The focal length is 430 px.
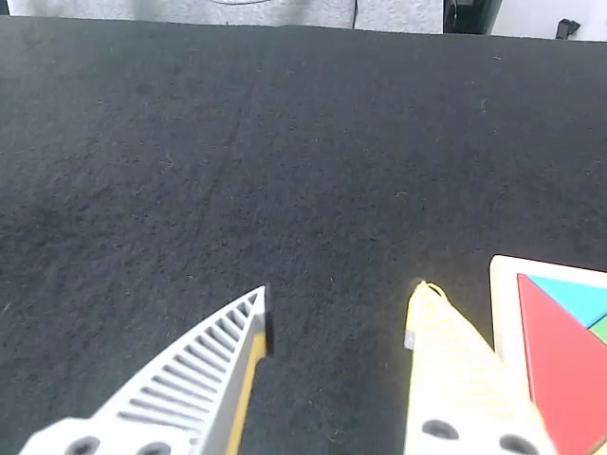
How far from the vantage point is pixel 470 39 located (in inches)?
14.17

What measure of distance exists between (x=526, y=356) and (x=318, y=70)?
0.815 ft

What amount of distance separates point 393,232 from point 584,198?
0.116 meters

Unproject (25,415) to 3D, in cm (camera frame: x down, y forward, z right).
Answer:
(8.3, 18.5, -11.5)

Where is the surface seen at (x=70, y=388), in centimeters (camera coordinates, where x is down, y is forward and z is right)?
(7.4, 19.2, -9.9)

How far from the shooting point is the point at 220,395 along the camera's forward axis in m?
0.089

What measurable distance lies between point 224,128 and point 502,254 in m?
0.192

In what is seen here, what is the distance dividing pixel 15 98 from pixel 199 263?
225 mm

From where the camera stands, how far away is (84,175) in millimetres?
276

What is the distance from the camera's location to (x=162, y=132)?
300 mm

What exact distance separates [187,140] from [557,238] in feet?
0.760

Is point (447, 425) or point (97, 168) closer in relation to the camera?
point (447, 425)

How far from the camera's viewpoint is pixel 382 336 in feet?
0.665

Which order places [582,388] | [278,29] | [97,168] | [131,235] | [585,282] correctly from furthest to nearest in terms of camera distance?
[278,29] → [97,168] → [131,235] → [585,282] → [582,388]

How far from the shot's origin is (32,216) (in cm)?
25.6

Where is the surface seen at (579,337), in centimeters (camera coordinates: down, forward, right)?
(5.2, 19.5, 12.9)

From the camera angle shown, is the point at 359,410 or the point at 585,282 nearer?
the point at 359,410

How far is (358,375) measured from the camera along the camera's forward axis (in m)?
0.192

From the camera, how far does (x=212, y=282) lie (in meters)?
0.224

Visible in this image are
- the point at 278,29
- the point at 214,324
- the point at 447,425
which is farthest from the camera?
the point at 278,29

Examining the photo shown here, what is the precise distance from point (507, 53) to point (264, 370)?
311mm

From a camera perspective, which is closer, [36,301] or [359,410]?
[359,410]

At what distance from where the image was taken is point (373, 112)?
306 mm
